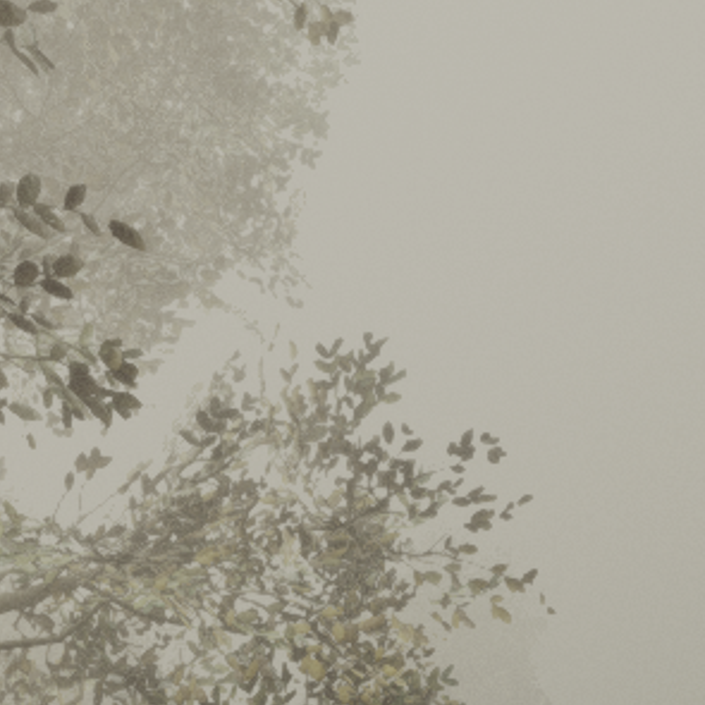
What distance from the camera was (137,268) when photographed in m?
9.76

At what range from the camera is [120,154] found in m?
8.87

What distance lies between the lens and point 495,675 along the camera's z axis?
3378 centimetres

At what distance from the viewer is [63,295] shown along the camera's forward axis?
4014 mm

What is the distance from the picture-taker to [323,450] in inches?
242

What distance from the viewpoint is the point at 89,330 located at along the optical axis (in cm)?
439

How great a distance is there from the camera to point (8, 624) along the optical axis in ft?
74.4

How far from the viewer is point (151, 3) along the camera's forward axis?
28.3ft

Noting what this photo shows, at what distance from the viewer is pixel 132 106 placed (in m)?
8.26
